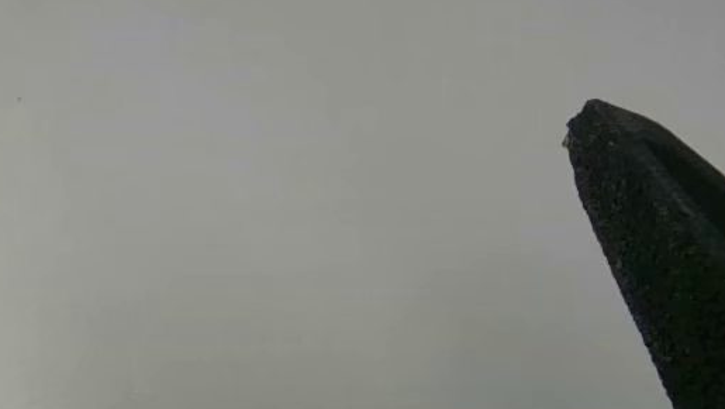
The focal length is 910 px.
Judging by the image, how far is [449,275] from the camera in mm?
275

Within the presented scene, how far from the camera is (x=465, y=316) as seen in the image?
0.27 meters

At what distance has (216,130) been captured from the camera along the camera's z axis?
0.987ft

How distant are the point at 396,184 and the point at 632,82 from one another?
102mm

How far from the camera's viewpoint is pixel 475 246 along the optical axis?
0.28 meters

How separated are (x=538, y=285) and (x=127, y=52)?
0.16 metres

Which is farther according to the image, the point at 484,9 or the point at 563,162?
the point at 484,9

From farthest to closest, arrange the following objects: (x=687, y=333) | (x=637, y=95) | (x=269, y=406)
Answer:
(x=637, y=95) > (x=269, y=406) > (x=687, y=333)

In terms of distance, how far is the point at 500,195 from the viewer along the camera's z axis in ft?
0.98

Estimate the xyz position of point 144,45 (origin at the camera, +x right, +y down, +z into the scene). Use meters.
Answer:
(-0.080, -0.058, 0.326)

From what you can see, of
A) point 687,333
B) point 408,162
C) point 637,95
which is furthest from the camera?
point 637,95

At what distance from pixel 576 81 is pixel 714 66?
5.2cm

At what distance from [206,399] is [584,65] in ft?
0.63

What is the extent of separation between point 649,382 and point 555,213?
5.9 centimetres

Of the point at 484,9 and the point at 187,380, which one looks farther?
the point at 484,9

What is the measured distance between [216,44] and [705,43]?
0.18 m

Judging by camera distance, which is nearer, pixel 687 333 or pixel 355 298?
pixel 687 333

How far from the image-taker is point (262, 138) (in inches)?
11.83

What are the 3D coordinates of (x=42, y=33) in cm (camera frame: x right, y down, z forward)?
(-11.9, -6.4, 32.4)

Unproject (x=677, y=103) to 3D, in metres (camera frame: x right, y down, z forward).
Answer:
(0.104, -0.035, 0.339)

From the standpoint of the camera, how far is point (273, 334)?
0.826 ft

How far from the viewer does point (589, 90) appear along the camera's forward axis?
338 millimetres

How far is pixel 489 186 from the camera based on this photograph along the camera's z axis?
0.30 meters
